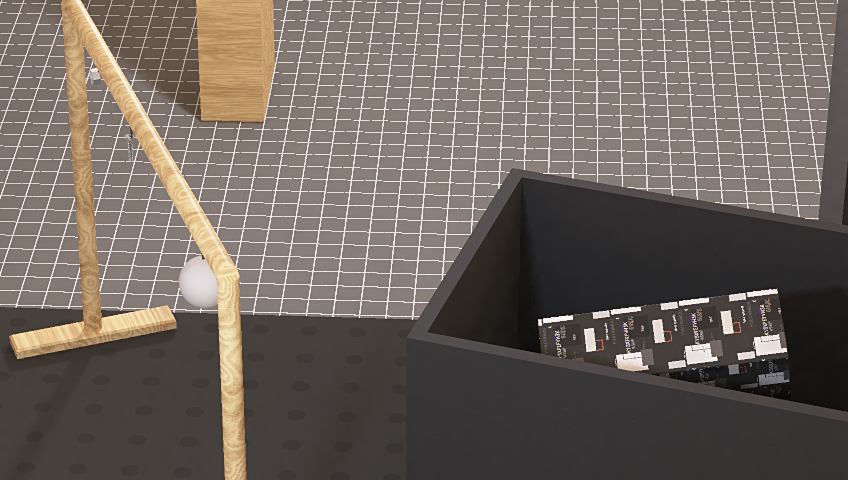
What's the distance to pixel x=230, y=403 from the camera position (feet)? -> 7
Tell me the distance from the viewpoint to pixel x=647, y=267. [feet] -> 9
Is the box at x=684, y=341 less than 5 feet from the camera? Reply YES or NO. -> NO
Range to the ball at x=198, y=283 (feet)? -> 7
farther from camera: pixel x=585, y=129 or pixel x=614, y=393? -> pixel x=585, y=129
Tell me how far it is between the box at x=684, y=341 and pixel x=437, y=276. [feet] -> 7
quick check: pixel x=790, y=467 or pixel x=96, y=175 closer to cam? -> pixel x=790, y=467
